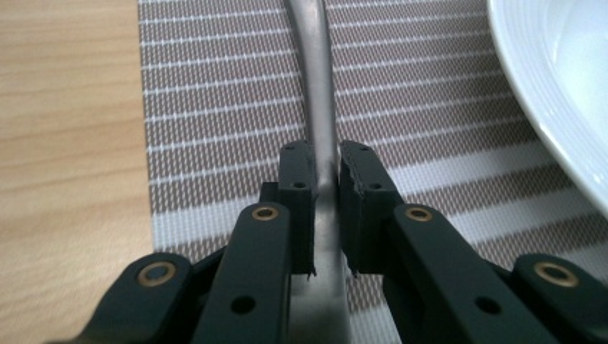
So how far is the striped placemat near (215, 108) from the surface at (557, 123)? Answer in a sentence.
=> The estimated distance from the surface at (557, 123) to the striped placemat near (215, 108) is 0.116 metres.
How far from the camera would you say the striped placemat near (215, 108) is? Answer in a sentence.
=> From where the picture was taken, the striped placemat near (215, 108) is about 0.123 metres away.
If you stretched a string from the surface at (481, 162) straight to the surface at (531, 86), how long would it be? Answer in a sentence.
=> The direct distance between the surface at (481, 162) and the surface at (531, 86) works out to 0.037 metres.
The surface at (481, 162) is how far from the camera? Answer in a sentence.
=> The surface at (481, 162) sits 0.126 metres from the camera.
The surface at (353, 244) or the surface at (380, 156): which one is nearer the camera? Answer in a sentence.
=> The nearer to the camera, of the surface at (353, 244) and the surface at (380, 156), is the surface at (353, 244).
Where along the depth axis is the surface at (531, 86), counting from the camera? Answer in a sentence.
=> The camera depth at the surface at (531, 86) is 0.098 metres.
